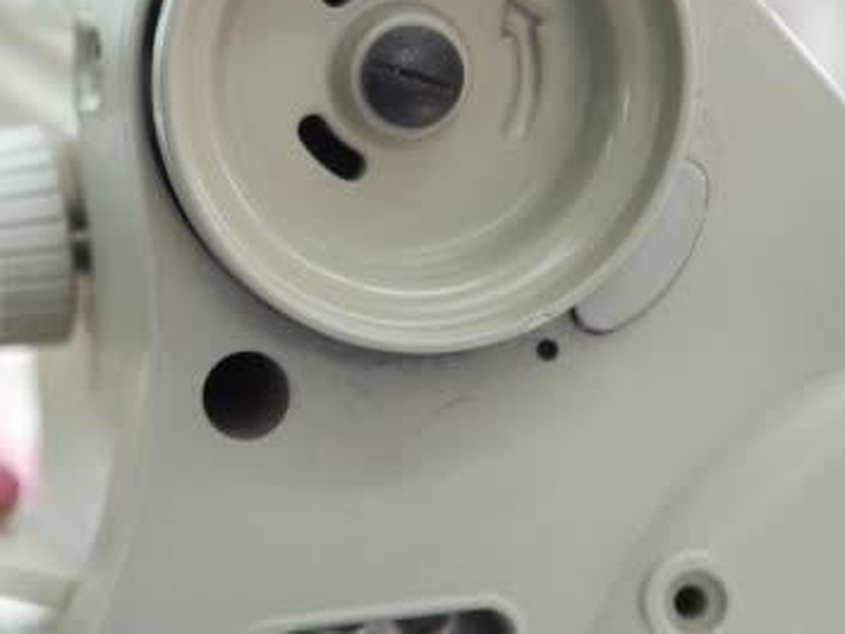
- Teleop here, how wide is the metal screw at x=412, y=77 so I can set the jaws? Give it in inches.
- 0.7 inches
